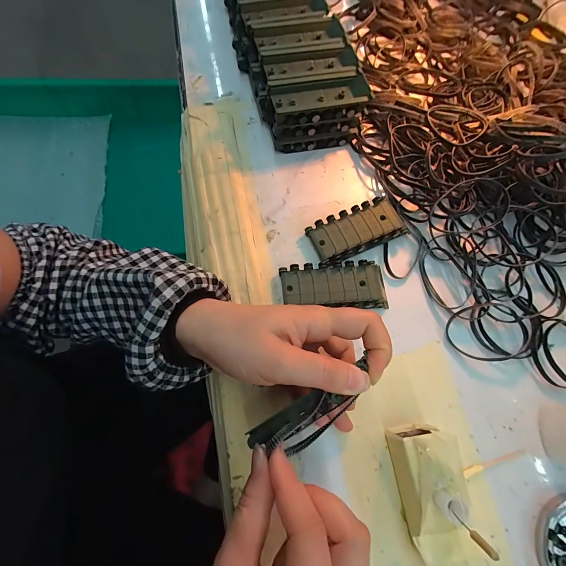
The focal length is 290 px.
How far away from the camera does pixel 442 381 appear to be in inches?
9.80

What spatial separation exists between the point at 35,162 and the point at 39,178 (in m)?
0.033

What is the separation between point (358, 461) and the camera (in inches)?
8.78

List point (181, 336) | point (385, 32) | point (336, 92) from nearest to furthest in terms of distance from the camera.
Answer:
point (181, 336) → point (336, 92) → point (385, 32)

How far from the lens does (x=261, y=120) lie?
33.2 cm

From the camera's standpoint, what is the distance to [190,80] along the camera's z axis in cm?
34.8

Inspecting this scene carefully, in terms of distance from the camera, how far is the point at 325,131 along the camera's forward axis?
0.308 metres

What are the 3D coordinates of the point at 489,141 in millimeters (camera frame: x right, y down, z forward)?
(213, -147, 298)

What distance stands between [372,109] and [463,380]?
0.287 meters

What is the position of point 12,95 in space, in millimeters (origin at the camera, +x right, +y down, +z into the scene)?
(-499, -345, 532)

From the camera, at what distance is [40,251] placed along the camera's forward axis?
247 mm

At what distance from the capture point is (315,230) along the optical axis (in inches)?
10.92

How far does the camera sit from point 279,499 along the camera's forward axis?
14.7 cm

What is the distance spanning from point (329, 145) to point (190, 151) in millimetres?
154

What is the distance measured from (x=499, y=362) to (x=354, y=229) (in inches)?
6.81

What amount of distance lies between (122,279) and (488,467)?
312 millimetres

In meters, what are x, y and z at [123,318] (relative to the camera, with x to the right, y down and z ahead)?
(-0.121, 0.027, 0.220)

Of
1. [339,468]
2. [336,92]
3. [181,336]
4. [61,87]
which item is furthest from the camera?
[61,87]

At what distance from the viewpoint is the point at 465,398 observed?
0.245 m

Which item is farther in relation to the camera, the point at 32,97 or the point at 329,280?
the point at 32,97

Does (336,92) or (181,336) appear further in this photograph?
(336,92)

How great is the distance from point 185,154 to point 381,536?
0.387 meters

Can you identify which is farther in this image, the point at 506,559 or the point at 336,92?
the point at 336,92
